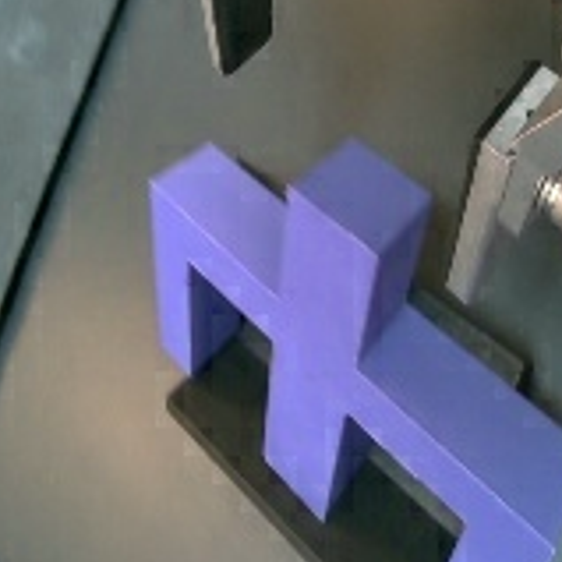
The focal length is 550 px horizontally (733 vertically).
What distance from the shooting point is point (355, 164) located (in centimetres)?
16.3

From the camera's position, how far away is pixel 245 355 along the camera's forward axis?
25.4cm

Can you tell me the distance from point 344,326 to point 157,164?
0.177 metres

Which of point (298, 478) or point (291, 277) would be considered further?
point (298, 478)

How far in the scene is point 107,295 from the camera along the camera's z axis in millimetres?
312

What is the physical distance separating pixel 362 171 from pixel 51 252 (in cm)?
23.8

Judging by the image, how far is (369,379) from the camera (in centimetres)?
16.1

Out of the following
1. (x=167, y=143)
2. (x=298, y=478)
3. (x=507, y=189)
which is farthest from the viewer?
(x=167, y=143)

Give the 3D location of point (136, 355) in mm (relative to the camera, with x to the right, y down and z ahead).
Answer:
(-76, 29, 298)

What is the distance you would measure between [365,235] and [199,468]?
16.2cm

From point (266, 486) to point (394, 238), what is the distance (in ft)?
0.341

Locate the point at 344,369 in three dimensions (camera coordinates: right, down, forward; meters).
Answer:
(0.019, 0.020, 0.166)

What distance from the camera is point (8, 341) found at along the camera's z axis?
347mm

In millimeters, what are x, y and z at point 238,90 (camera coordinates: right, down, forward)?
(-21, -74, 282)

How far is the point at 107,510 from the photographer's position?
0.977 ft

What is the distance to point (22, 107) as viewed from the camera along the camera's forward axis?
1.044ft

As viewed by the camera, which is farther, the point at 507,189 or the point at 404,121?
the point at 404,121

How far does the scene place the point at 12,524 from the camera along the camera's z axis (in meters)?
0.331

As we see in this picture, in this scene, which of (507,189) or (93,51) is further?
(93,51)

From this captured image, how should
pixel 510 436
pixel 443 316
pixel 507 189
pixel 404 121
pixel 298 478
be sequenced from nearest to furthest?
pixel 507 189
pixel 510 436
pixel 443 316
pixel 298 478
pixel 404 121

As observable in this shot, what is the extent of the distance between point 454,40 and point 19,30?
235 mm

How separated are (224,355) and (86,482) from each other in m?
0.111

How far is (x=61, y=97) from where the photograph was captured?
1.052ft
